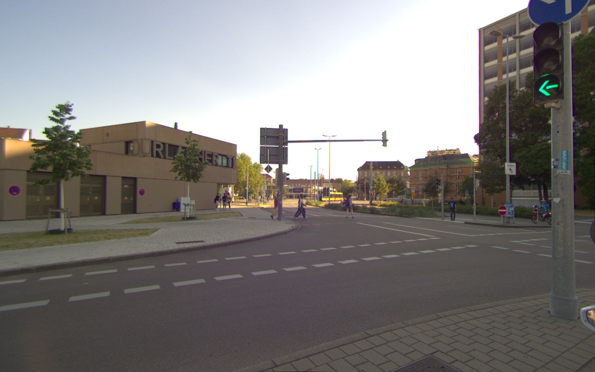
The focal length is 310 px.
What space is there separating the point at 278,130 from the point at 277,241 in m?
11.6

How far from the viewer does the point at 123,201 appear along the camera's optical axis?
24.4 metres

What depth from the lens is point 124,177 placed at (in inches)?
963

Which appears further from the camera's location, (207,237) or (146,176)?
(146,176)

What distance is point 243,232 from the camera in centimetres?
1192

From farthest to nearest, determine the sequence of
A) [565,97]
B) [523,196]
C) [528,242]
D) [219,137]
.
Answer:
[523,196]
[219,137]
[528,242]
[565,97]

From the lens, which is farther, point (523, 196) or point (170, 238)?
point (523, 196)

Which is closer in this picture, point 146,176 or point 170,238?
point 170,238

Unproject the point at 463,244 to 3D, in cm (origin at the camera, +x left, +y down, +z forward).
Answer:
(-492, 163, 918)

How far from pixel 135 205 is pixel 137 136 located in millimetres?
5703

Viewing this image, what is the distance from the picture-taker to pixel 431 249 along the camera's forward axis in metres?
8.37

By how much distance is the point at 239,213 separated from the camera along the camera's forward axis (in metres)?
23.6

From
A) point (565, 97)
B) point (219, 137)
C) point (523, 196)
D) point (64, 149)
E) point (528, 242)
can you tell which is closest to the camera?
point (565, 97)

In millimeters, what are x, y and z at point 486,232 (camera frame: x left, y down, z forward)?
(-7746, 1779, 12651)

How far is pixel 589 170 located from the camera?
3100 centimetres

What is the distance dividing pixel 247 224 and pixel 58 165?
8.90 metres

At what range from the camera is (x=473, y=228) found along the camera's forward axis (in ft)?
47.0

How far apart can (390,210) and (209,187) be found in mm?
19277

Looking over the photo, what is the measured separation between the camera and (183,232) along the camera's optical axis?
12.0m

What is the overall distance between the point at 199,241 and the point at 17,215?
15.8 meters

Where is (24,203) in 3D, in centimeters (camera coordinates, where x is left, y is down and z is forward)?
(1655, 87, 1835)

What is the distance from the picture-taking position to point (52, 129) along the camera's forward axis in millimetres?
13790

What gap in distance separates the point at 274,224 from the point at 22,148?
52.9ft
